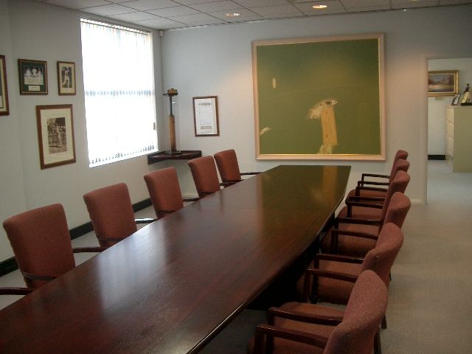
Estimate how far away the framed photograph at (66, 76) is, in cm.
541.0
